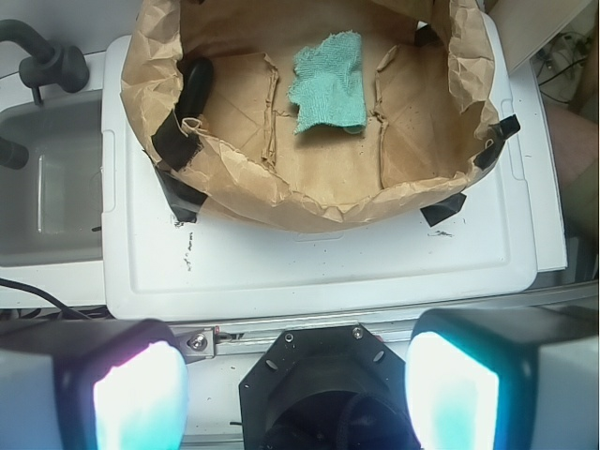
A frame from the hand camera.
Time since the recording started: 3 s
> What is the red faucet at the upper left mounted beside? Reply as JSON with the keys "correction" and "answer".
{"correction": "The faucet is dark grey, not red.", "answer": "a grey sink"}
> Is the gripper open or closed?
The gripper is open, with a wide gap between its two fingers.
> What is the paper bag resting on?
A white plastic lid or board
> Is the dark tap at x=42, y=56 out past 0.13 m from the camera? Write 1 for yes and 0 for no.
1
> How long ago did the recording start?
3 seconds ago
